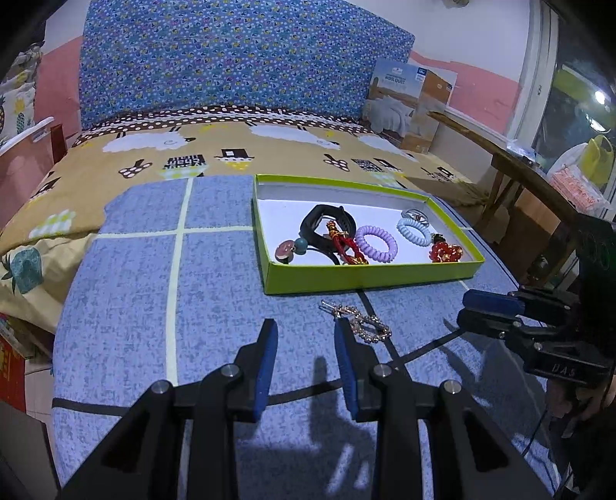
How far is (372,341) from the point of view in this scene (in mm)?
171

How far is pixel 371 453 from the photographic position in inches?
4.20

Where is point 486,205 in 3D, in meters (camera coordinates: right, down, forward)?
(0.769, -0.248, 0.765)

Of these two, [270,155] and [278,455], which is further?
[270,155]

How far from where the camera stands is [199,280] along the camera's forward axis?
0.178 meters

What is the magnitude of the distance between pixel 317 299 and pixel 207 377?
0.127 m

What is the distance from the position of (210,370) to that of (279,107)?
4.484 feet

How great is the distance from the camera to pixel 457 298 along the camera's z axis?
0.228 metres

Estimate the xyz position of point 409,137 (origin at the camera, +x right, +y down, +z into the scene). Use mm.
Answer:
(585, -706, 1090)

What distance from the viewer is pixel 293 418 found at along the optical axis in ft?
0.389

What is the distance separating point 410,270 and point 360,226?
10.0 centimetres

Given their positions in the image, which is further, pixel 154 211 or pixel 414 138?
pixel 414 138

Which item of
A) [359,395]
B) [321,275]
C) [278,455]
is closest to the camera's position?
[359,395]

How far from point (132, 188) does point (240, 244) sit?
20.0 cm

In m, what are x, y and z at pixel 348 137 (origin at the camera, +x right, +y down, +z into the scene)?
(0.212, -0.616, 1.018)

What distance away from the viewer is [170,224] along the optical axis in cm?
21.7

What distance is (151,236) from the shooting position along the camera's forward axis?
20.0cm

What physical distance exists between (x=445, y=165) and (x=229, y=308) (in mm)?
1422

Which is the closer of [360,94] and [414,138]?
[414,138]

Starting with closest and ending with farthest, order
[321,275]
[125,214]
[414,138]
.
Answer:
[321,275], [125,214], [414,138]

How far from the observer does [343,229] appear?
0.850ft

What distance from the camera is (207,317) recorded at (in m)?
0.157

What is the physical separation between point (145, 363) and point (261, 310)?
0.310ft
